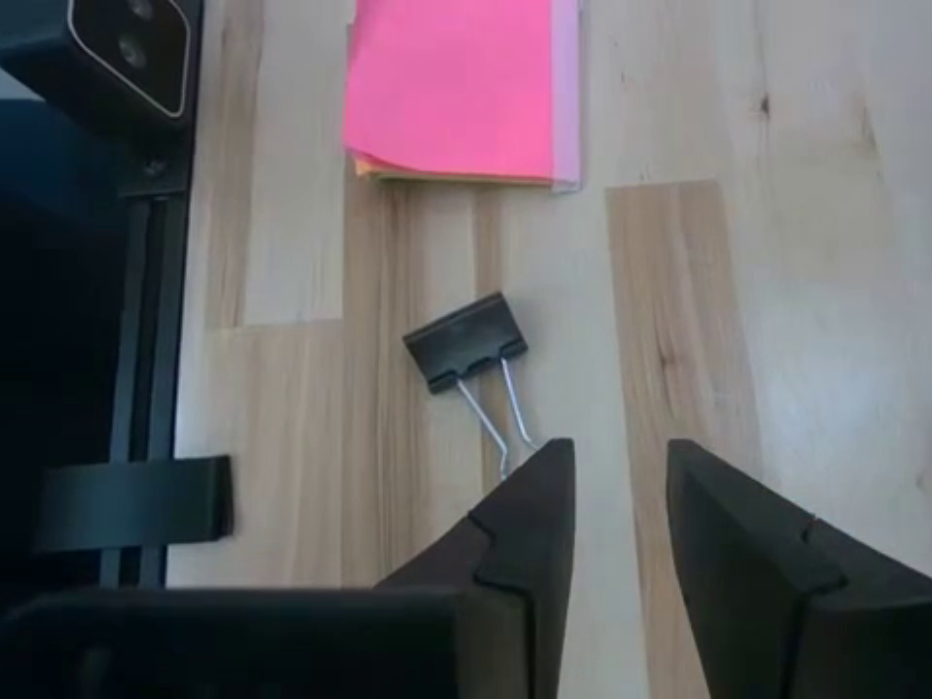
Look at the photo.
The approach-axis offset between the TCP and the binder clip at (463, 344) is eight centimetres.
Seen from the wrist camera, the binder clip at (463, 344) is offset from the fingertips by four centimetres to the left.
